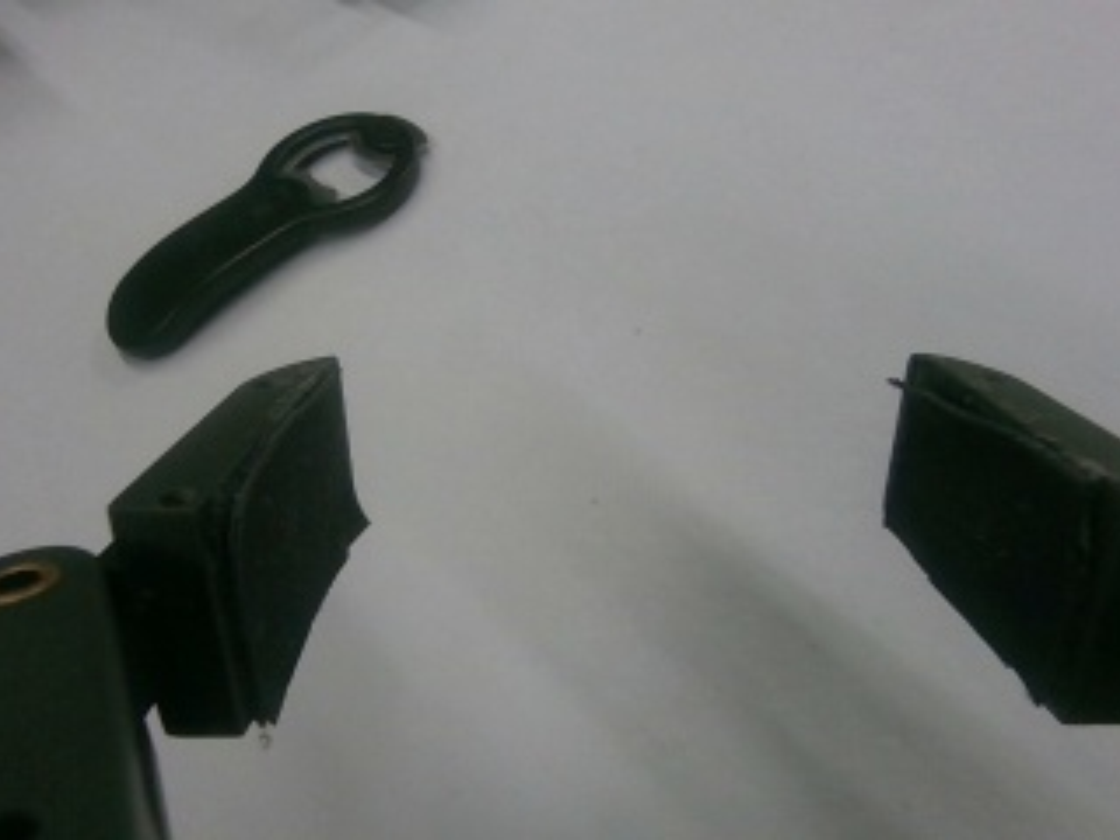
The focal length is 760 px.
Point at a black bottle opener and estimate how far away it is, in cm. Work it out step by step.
Pixel: (229, 246)
Edges: (111, 317), (414, 128)
Span in the image = √((414 − 111)² + (317 − 128)²) = 357 px
Physical span ≈ 9.6 cm
Distance from the camera = focal length × physical span ÷ span in the image = 760 × 9.6 ÷ 357 = 20.4 cm
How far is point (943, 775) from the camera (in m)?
0.117
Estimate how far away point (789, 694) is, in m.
0.127
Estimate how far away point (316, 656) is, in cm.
14.3
